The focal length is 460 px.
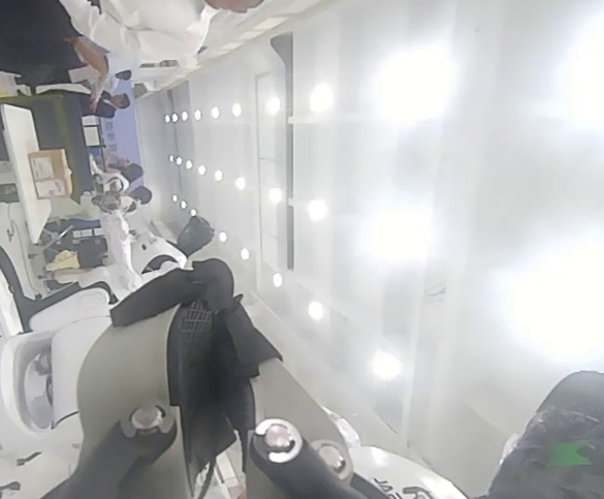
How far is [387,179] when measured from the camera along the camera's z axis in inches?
210.53

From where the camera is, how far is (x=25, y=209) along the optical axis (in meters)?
1.952

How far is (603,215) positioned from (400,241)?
1.786 meters

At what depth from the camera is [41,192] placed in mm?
2256

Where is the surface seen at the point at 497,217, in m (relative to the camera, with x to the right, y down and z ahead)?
(1.645, -0.216, 4.508)

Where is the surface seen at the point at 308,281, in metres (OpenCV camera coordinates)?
(0.026, 0.495, 6.475)

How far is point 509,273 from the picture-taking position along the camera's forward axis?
441.0 cm

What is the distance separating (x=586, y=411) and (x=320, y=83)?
5966 millimetres

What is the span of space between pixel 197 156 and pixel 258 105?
112.2 centimetres

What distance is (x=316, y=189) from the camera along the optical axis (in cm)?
626.2

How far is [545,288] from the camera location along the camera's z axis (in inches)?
165.13

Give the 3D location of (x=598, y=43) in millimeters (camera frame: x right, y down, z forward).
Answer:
(2026, -1386, 3978)

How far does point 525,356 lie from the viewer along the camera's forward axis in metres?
4.297

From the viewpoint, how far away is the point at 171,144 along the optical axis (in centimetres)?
686.9

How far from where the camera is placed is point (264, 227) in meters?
6.985
